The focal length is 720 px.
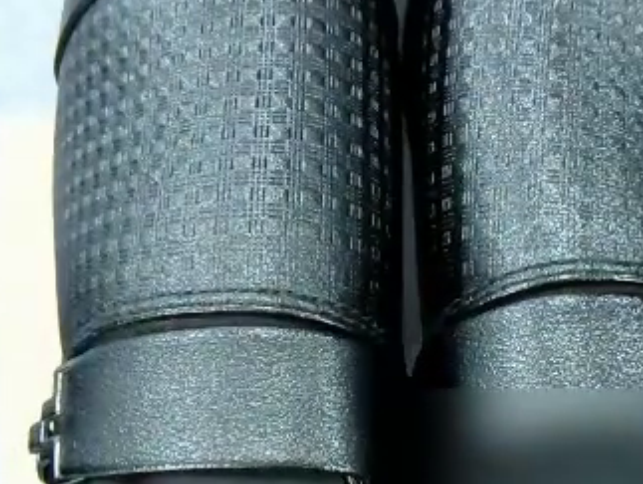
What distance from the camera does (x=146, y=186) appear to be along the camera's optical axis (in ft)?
0.386

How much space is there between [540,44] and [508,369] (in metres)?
0.055

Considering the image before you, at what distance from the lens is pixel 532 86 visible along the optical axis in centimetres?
11.6

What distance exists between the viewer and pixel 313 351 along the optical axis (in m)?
0.107

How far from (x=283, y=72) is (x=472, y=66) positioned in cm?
3.3

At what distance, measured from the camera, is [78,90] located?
130 millimetres

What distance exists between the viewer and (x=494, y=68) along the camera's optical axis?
12.1 cm

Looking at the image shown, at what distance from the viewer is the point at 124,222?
0.118 m

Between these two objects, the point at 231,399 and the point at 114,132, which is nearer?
the point at 231,399

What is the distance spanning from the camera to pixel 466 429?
9.5 centimetres

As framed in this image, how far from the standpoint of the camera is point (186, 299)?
0.361ft

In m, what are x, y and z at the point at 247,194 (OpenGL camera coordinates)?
(-0.012, 0.008, -0.115)

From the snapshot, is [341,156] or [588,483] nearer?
[588,483]

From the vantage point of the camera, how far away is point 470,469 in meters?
0.092

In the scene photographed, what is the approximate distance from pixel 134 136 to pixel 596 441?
0.288 feet

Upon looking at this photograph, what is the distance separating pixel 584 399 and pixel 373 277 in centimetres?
4.2

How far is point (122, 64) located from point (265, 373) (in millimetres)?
62

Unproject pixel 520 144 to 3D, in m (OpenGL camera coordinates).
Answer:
(0.032, 0.017, -0.115)

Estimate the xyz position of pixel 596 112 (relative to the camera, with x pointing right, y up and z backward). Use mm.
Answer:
(45, 22, -112)

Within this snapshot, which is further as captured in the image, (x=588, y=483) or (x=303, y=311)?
(x=303, y=311)

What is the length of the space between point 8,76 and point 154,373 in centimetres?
143.0
